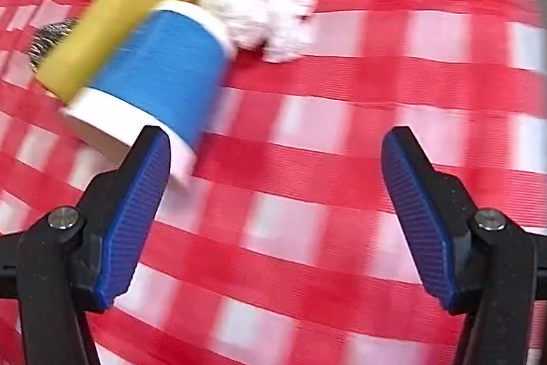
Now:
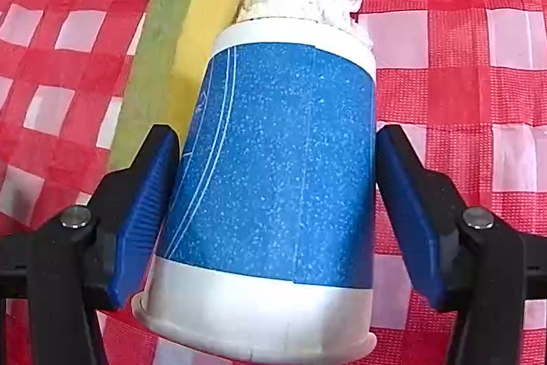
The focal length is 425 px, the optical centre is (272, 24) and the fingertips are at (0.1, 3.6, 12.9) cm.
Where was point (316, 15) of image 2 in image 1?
[265, 9]
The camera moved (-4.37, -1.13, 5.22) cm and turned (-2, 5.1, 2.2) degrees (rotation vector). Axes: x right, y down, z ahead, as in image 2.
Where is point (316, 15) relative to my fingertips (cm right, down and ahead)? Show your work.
In image 1: (265, 9)
Lens distortion: small
Without the rotation = (265, 9) rotated by (2, -5.1, -2.2) degrees = (226, -5)
Parallax in x = 226 - 316 = -90 px
Pixels from centre = 226 - 272 = -46 px
Depth = (focal length * move right - pixels from centre * move ahead) / parallax = (425 * (-4.37) - (-46) * 5.22) / (-90) = (-1857.25 - (-240.12)) / (-90) = -1617.13 / (-90) = 18.0 cm
Right of the camera = (x - centre x) * depth / focal length = (316 - 272) * 18.0 / 425 = 1.9 cm
Down from the camera = (y - centre y) * depth / focal length = (15 - 24) * 18.0 / 425 = -0.4 cm
From the fingertips = (right, down, depth) - fingertips = (1.9, -0.4, 18.0) - (0.1, 3.6, 12.9) = (1.8, -4.0, 5.1) cm
Between the fingers? no
